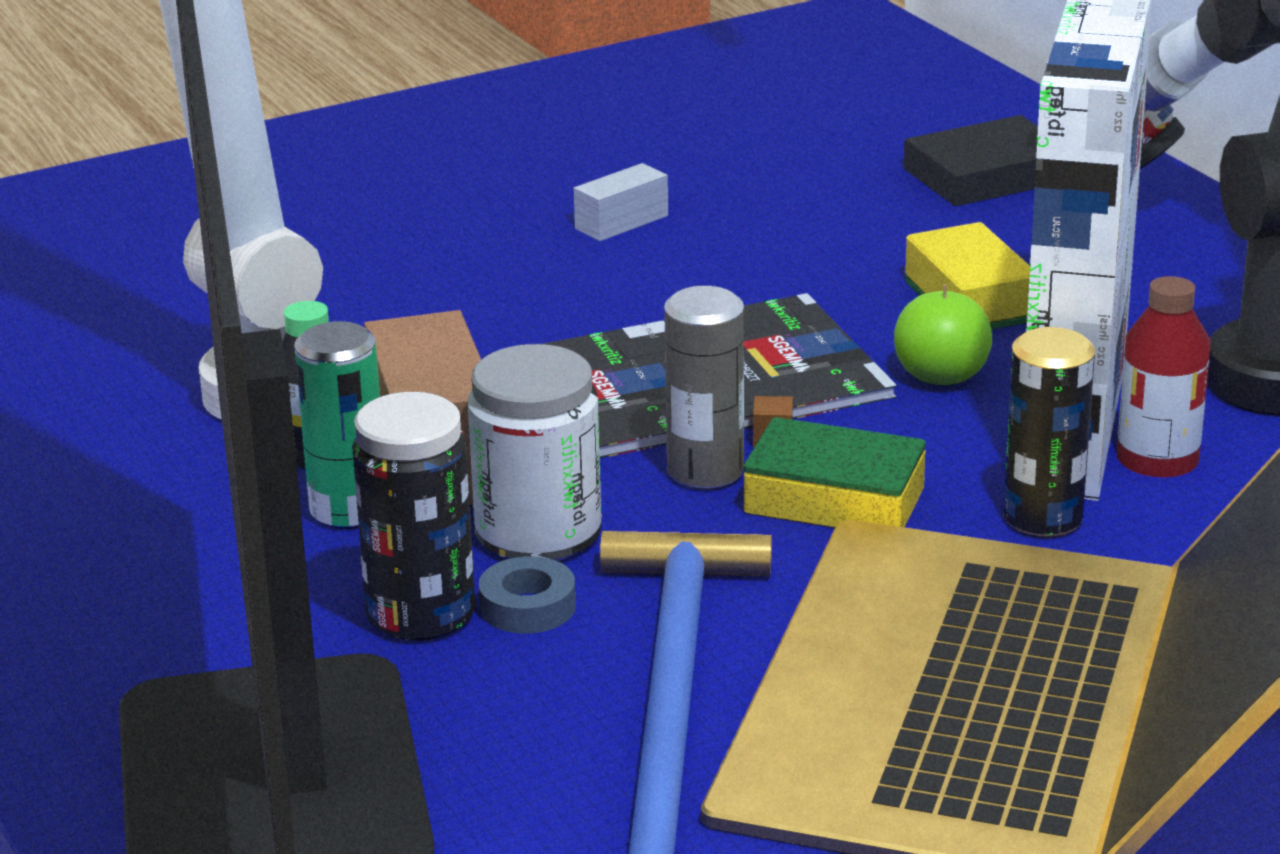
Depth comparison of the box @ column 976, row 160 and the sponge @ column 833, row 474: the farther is the box.
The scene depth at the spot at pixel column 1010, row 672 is 1.65 meters.
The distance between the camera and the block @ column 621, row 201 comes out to 2.21 meters.
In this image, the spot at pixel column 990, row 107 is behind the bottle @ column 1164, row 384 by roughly 0.61 meters.
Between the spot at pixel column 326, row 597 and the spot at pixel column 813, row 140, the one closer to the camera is the spot at pixel column 326, row 597.
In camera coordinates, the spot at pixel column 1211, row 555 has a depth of 1.67 meters.
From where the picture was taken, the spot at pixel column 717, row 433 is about 1.84 meters away.
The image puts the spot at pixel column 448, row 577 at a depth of 1.69 meters.
